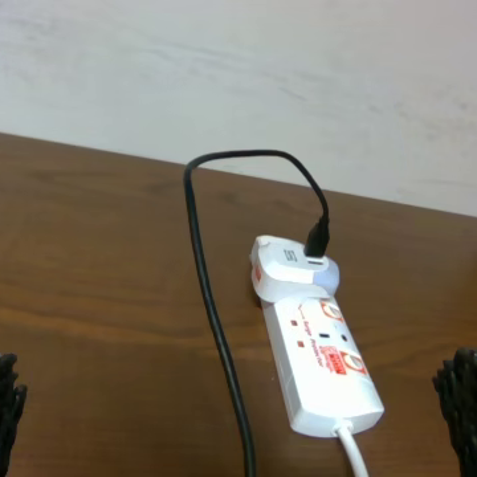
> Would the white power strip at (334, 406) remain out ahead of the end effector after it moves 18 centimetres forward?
No
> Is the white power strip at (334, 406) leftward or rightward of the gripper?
Right
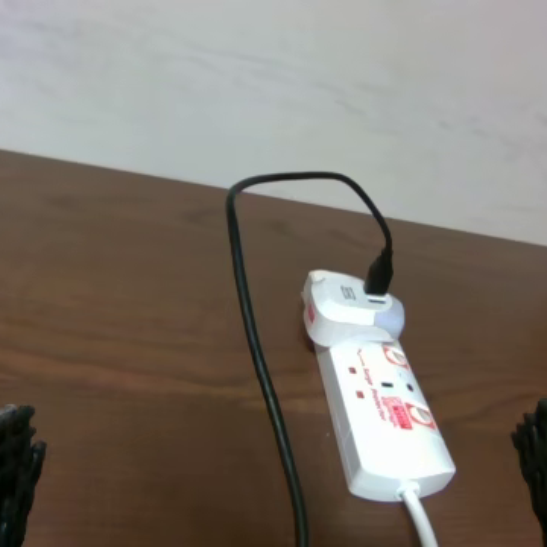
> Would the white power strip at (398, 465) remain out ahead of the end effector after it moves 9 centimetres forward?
Yes
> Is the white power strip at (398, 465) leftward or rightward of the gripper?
Right
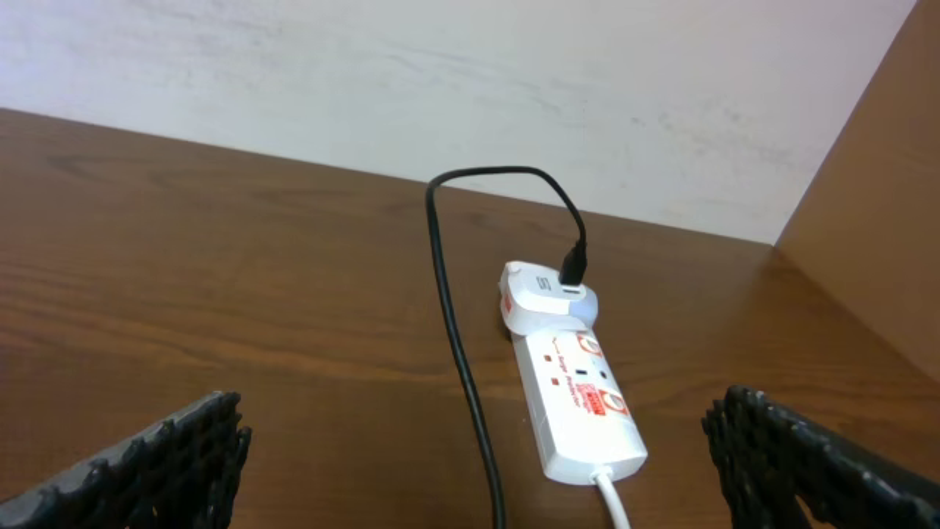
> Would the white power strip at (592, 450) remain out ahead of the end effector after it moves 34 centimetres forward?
No
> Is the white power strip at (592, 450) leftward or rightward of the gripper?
Right
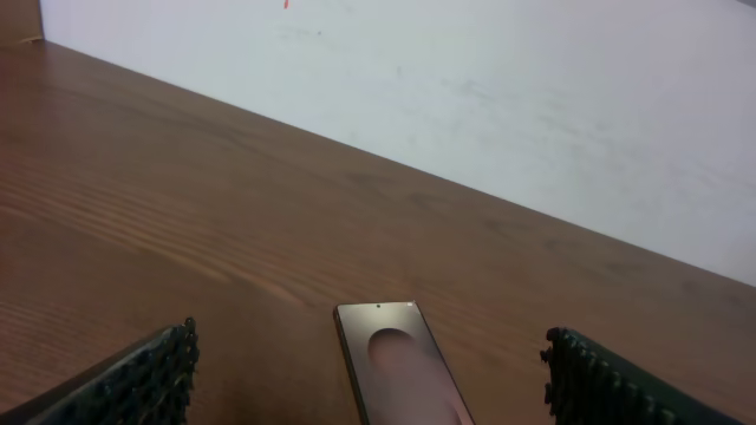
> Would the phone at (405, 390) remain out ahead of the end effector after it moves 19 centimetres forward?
No
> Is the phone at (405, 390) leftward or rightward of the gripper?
Right
